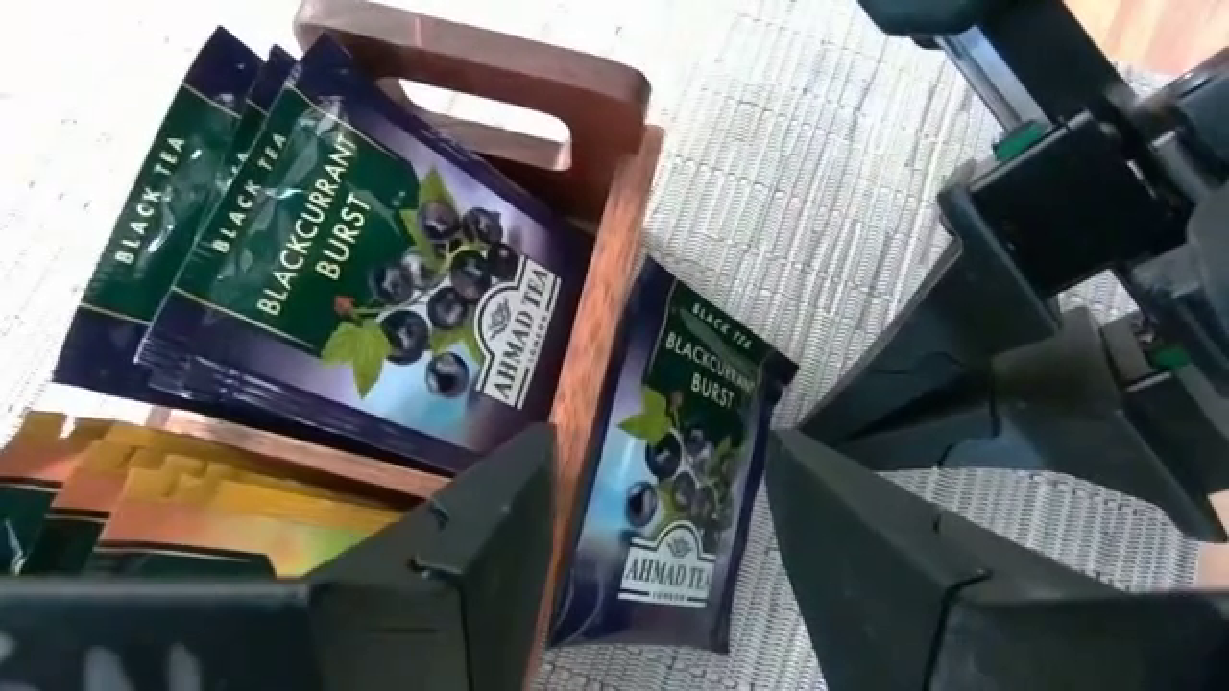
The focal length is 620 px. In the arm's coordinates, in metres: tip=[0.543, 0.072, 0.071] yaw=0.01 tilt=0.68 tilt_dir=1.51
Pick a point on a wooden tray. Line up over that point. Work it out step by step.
Wooden tray: at (615, 250)
Where the gripper would land: (660, 478)
Error right in the picture ≈ -0.011 m
Error up in the picture ≈ 0.041 m
Picture right, in the arm's axes = (cos(yaw), sin(yaw)) = (cos(0.01), sin(0.01)) = (1.000, 0.010)
Picture up, in the arm's axes = (-sin(yaw), cos(yaw)) = (-0.010, 1.000)
Move = error right × picture right + error up × picture up = -0.011 × (1.000, 0.010) + 0.041 × (-0.010, 1.000) = (-0.011, 0.041) m
New position = tip + move = (0.543, 0.072) + (-0.011, 0.041) = (0.532, 0.113) m
Distance to move = √((-0.011)² + 0.041²) = 0.042 m
Lined up before moving (within 0.02 m)? 0.042 ≥ 0.02, so no
